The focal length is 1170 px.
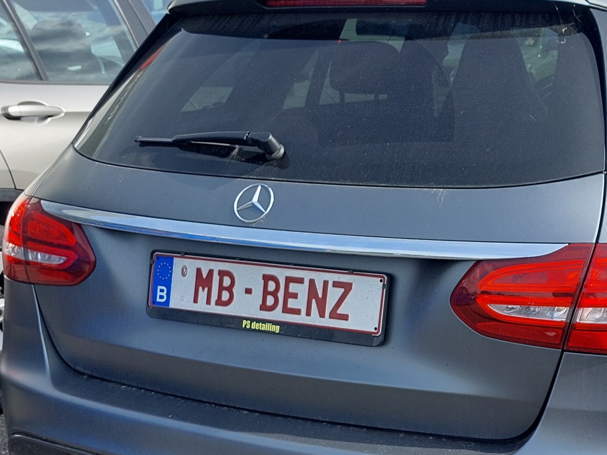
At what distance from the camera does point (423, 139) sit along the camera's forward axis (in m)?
2.46

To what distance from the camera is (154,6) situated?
5780 mm

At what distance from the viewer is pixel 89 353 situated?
280 centimetres

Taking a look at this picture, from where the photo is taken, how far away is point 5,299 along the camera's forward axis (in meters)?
2.98

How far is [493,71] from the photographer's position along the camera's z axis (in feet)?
8.14

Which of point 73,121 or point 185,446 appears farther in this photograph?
point 73,121

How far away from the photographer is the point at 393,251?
232 cm

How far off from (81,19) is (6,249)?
245 cm

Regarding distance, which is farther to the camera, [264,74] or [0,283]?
[0,283]

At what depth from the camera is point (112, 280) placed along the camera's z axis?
9.01 feet

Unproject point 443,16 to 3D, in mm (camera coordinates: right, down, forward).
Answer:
(313, -469, 2621)

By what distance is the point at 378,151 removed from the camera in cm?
249

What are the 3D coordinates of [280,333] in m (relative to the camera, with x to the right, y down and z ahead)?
(-0.05, 0.22, 2.48)

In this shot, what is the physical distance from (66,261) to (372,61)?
857mm

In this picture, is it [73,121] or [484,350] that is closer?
[484,350]

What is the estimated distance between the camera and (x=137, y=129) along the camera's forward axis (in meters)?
2.94

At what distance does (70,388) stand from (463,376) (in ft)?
3.28

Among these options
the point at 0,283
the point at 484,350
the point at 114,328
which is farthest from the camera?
the point at 0,283

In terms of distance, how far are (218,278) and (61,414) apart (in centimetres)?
53

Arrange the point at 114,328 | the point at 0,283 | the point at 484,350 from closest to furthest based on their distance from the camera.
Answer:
the point at 484,350
the point at 114,328
the point at 0,283

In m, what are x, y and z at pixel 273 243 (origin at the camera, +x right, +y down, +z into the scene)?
(-0.06, 0.03, 2.47)

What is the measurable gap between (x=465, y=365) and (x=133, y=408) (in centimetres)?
81

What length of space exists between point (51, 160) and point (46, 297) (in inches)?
80.1
